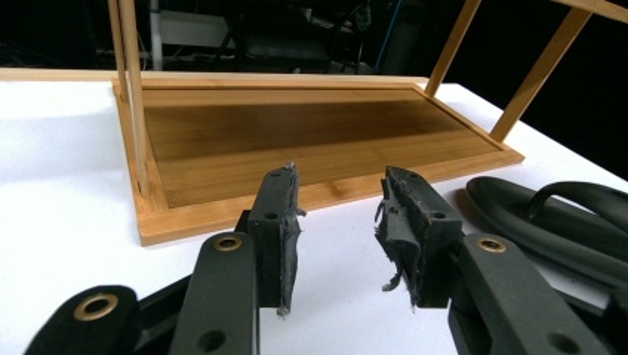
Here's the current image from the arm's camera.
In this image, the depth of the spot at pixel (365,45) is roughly 213.7 cm.
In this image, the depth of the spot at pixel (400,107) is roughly 47.8 cm.
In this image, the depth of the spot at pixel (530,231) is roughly 27.3 cm.
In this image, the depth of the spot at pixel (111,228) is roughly 21.0 cm.
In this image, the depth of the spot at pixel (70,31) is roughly 126.2 cm.
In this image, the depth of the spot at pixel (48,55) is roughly 135.1 cm.
